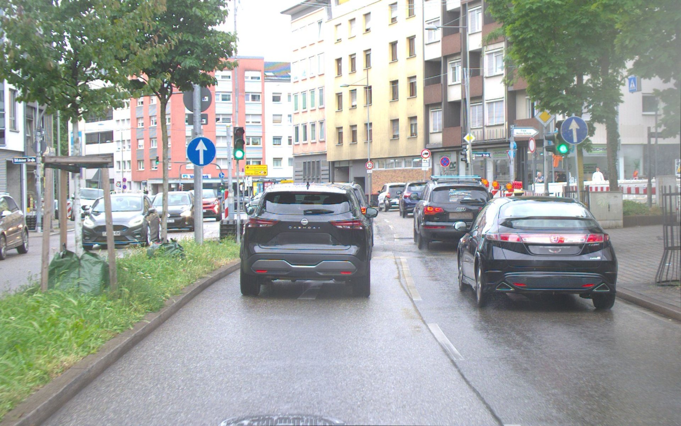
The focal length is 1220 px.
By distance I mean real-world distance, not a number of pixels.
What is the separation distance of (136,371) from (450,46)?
7069 cm

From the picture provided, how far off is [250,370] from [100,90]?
15.2 feet

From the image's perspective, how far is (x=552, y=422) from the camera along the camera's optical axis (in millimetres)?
8039

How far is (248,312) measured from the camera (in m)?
15.0

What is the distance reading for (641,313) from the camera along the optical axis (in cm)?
1522

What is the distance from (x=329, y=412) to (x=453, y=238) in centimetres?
2067

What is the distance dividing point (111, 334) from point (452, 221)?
18.1 m

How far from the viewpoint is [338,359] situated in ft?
35.6

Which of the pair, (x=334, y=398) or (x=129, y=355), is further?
(x=129, y=355)

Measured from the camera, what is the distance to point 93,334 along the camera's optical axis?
10.4 meters

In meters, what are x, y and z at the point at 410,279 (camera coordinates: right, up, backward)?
(1.24, -1.20, -20.83)

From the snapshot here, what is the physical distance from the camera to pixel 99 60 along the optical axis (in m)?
13.0

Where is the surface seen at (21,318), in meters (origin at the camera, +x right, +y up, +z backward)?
(-2.74, -0.95, -10.54)

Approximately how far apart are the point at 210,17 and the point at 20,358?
11.0 metres

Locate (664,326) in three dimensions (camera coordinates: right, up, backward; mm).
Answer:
(3696, -1327, -13766)

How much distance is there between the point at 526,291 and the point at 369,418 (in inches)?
268

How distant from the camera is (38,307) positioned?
11784 mm

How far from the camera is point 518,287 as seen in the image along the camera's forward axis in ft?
48.6

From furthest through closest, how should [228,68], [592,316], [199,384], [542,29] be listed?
[542,29], [228,68], [592,316], [199,384]

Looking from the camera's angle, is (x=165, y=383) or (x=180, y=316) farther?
(x=180, y=316)

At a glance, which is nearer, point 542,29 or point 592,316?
point 592,316

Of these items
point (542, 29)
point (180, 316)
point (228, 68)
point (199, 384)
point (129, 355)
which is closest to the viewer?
point (199, 384)

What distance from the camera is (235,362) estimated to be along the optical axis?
1066 centimetres
